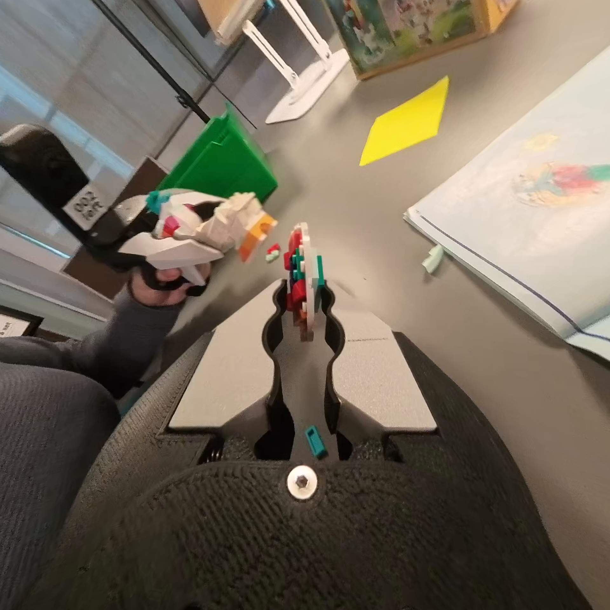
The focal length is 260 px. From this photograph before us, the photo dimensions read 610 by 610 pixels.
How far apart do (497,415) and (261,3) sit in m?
0.653

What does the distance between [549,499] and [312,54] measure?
3266mm

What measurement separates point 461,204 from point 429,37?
24.1cm

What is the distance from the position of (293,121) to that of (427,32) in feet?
0.958

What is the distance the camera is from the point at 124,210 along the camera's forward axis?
0.258 metres

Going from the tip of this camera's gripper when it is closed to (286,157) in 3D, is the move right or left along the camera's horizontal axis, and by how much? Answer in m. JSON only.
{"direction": "left", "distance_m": 0.031}

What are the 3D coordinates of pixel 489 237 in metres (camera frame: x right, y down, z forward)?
(0.105, -0.039, 0.146)

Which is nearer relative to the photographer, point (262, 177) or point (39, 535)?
point (39, 535)

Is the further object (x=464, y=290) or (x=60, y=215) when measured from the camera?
(x=60, y=215)

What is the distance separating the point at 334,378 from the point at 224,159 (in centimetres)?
36.8

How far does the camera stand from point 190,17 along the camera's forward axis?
1.055 m

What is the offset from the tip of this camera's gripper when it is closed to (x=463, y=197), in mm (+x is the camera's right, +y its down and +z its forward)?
(106, -58, 18)

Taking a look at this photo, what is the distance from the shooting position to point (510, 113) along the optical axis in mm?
183

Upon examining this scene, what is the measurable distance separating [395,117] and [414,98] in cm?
2.6

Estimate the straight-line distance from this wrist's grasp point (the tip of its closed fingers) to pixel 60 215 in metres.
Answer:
0.242

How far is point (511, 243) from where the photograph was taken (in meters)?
0.136

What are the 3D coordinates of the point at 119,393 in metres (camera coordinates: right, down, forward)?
(-0.276, 0.131, 0.380)

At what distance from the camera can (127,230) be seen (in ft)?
0.785

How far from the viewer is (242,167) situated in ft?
1.193

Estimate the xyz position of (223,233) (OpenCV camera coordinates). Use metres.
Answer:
(-0.065, -0.057, 0.204)

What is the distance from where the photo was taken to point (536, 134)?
160mm

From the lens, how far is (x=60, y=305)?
8.561 feet

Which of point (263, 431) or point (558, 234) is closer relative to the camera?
point (263, 431)

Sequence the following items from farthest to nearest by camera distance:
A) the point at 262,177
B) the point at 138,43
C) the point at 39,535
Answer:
the point at 138,43 → the point at 262,177 → the point at 39,535

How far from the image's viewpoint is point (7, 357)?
0.285 meters

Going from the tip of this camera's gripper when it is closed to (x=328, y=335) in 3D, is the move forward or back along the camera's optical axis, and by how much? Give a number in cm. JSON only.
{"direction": "back", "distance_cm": 4.3}

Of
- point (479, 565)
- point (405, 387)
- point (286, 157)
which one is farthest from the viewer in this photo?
point (286, 157)
